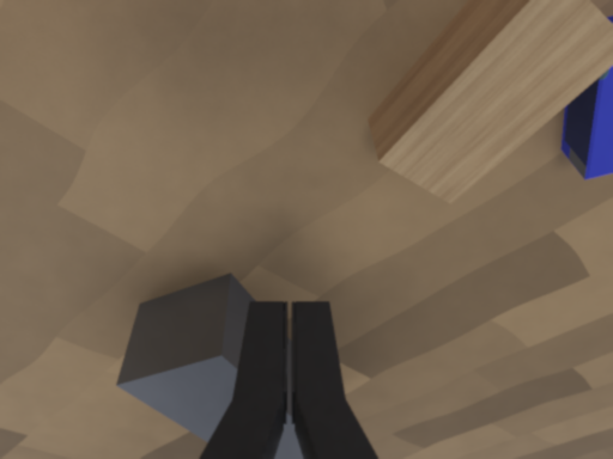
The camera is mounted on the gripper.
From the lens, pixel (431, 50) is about 0.149 m away.
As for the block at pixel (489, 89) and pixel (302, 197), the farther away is pixel (302, 197).
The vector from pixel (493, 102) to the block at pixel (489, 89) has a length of 0.005 m.
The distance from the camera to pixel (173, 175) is 0.185 m.
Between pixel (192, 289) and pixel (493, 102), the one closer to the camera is pixel (493, 102).
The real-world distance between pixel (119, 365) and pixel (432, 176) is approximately 0.235 m.
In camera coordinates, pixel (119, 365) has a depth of 0.287 m.
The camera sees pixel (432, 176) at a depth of 0.154 m.
